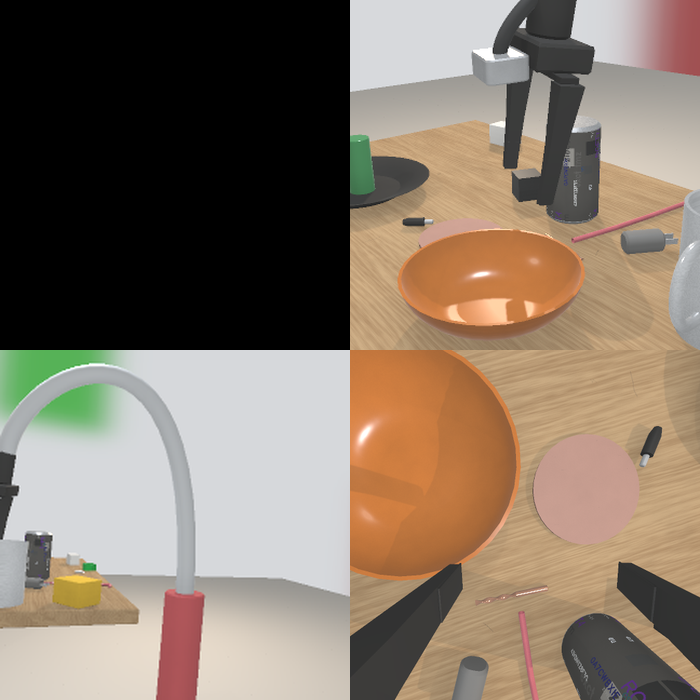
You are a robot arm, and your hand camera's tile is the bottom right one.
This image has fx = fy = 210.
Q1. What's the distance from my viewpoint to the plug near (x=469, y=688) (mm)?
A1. Depth: 172 mm.

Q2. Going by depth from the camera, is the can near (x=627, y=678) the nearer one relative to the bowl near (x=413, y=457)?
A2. Yes

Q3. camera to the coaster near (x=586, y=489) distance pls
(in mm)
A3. Somewhere near 198 mm.

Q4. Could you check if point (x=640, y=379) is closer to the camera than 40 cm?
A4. Yes

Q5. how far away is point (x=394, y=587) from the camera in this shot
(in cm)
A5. Close to 18.6 cm.

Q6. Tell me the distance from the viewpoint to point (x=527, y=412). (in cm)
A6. Depth: 19.4 cm.

